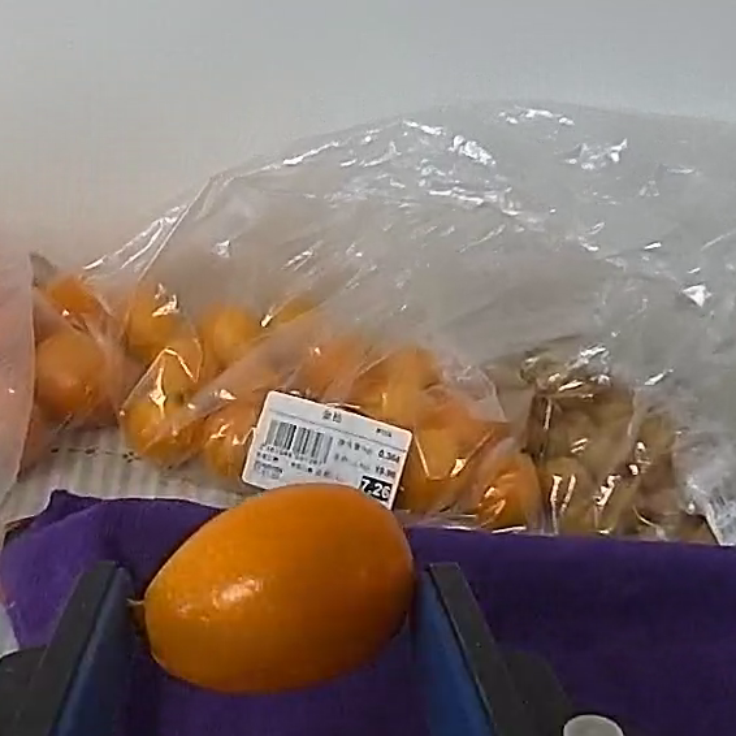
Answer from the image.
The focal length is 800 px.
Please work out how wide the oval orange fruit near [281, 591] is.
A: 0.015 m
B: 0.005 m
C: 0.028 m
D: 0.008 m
C
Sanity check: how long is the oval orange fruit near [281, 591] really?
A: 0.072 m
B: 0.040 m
B
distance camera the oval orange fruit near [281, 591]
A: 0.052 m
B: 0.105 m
B
